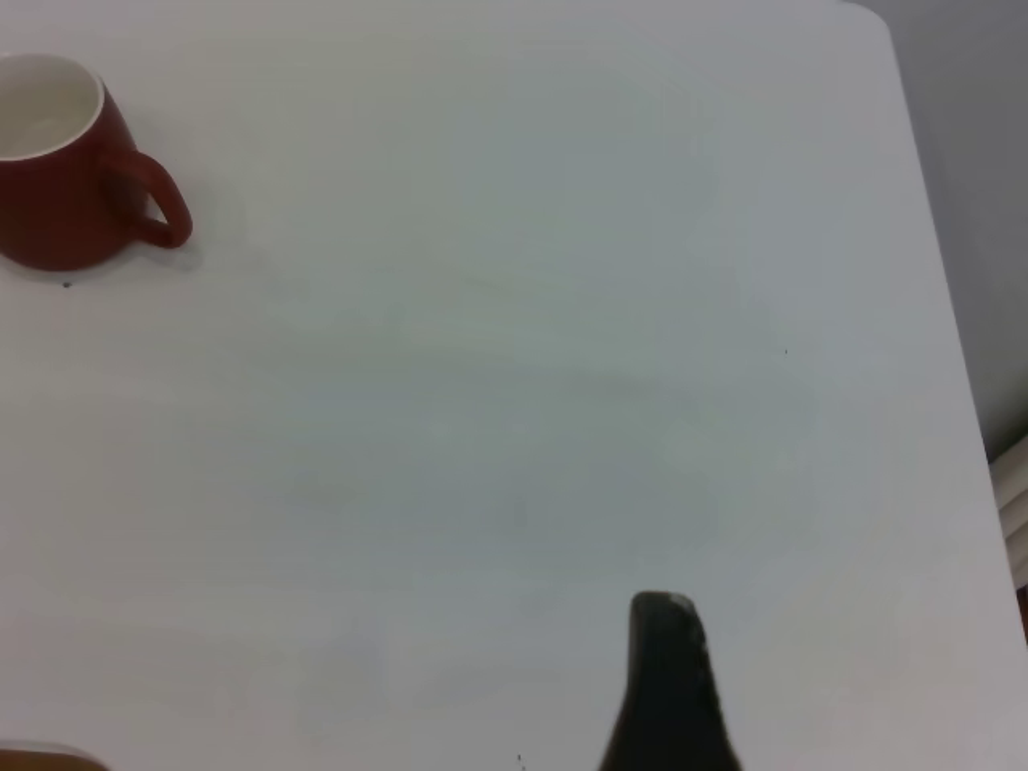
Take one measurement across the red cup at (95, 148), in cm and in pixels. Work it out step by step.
Physical span ≈ 10.2 cm
Edge pixels: (95, 76), (95, 264)
Span in the image = 264 − 76 = 188 px
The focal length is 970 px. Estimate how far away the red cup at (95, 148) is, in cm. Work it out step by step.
Distance from the camera = focal length × physical span ÷ span in the image = 970 × 10.2 ÷ 188 = 52.6 cm
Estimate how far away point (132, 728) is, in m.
0.440
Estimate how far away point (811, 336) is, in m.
0.576
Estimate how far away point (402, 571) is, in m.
0.485
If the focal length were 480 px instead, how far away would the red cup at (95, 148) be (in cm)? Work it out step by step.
Distance from the camera = focal length × physical span ÷ span in the image = 480 × 10.2 ÷ 188 = 26.0 cm
